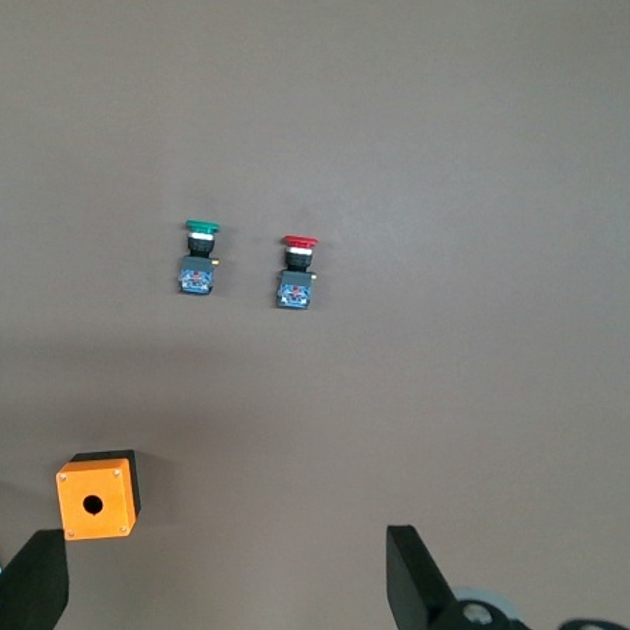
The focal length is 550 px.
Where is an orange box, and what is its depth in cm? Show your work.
Location: (98, 497)
Edges: (93, 452), (103, 536)
Size in pixels = √((103 − 93)² + (536 − 452)²) = 85 px
Actual size ≈ 9.6 cm
Distance = focal length × actual size ÷ size in pixels = 550 × 9.6 ÷ 85 = 62.1 cm
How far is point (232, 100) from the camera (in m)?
0.593
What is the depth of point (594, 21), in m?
0.582
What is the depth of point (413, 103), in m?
0.593
